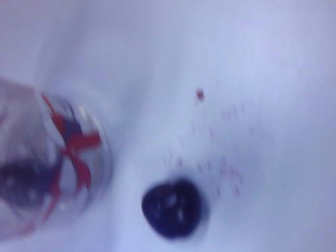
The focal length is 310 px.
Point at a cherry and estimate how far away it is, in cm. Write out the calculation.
Location: (173, 208)
Endpoints: (150, 225), (199, 192)
Apparent size = √((199 - 150)² + (225 - 192)²) = 59 px
True size ≈ 2.9 cm
Depth = focal length · true size / apparent size = 310 · 2.9 / 59 = 15.2 cm
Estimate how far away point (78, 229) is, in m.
0.186
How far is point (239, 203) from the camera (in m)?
0.156
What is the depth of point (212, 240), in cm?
15.9
